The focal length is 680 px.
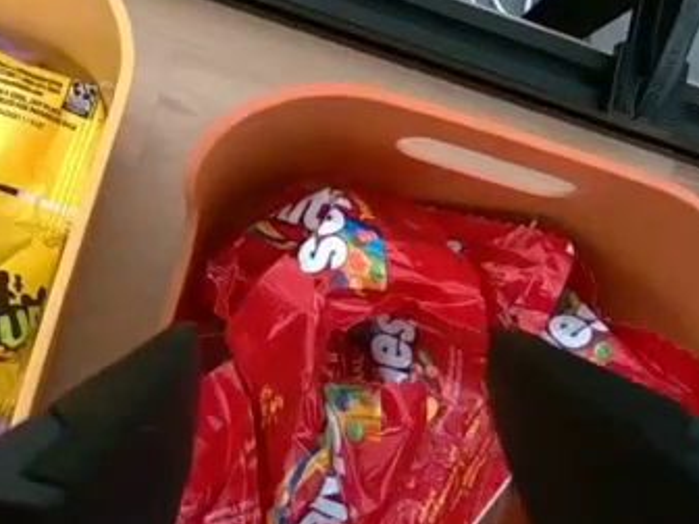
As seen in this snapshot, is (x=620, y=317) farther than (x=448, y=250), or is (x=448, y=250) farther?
(x=620, y=317)

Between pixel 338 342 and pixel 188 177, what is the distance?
0.057 meters

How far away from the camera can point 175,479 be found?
0.090 meters

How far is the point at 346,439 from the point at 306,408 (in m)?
0.016

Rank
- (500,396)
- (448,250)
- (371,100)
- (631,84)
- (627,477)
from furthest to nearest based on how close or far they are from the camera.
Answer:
1. (631,84)
2. (448,250)
3. (371,100)
4. (500,396)
5. (627,477)

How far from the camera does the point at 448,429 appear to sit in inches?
6.73

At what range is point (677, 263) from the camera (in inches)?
7.01

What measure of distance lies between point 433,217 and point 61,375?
4.83 inches

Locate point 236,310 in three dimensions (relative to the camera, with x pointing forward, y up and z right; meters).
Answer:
(0.173, -0.012, -0.030)

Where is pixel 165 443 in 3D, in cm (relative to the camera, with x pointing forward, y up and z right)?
(8.3, -2.3, -2.3)

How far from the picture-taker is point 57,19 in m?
0.159

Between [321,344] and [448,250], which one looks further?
[448,250]

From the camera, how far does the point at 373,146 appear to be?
173 mm

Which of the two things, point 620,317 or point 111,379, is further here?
point 620,317

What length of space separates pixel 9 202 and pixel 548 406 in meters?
0.155

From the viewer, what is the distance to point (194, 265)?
0.177m

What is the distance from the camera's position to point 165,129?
21.3 centimetres

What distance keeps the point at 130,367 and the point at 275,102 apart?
2.99 inches

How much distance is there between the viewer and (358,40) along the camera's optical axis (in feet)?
0.735

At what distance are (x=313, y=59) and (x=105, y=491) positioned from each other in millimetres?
183

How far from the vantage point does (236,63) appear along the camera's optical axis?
8.60 inches

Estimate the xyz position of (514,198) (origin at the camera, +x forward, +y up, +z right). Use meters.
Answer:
(0.187, 0.017, 0.044)

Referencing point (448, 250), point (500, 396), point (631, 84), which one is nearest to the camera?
point (500, 396)
